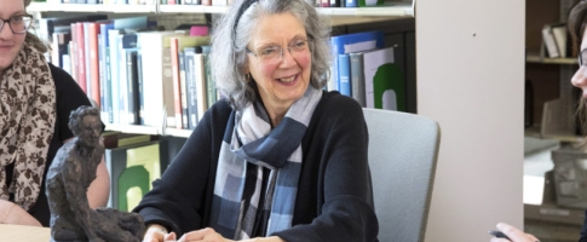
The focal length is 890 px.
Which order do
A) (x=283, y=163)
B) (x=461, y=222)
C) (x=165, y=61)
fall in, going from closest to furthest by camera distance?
1. (x=283, y=163)
2. (x=461, y=222)
3. (x=165, y=61)

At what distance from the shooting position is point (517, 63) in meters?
2.59

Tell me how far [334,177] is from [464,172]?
82 centimetres

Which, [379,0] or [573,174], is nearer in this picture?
[379,0]

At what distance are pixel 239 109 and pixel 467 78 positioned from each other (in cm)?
78

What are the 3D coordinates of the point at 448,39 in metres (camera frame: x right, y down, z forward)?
(0.45, -0.24, 2.59)

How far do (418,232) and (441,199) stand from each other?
617mm

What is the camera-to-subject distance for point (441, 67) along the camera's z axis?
2609mm

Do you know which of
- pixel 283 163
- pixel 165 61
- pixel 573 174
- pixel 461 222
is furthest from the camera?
pixel 573 174

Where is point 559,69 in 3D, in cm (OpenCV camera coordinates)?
(150, -29, 498)

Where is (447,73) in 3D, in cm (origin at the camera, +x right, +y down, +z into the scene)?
(45, -14, 261)

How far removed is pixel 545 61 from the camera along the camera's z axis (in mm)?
4654

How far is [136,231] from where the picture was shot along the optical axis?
1512mm

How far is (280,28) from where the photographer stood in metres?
2.10

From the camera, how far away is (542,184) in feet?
15.8

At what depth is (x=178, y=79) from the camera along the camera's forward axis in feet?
10.4

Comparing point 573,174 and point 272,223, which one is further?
point 573,174

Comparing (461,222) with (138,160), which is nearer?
(461,222)

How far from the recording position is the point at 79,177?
4.63ft

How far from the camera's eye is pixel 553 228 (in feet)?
14.6

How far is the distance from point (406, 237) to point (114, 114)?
1615mm

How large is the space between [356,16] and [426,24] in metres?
0.26

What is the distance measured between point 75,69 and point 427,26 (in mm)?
1549
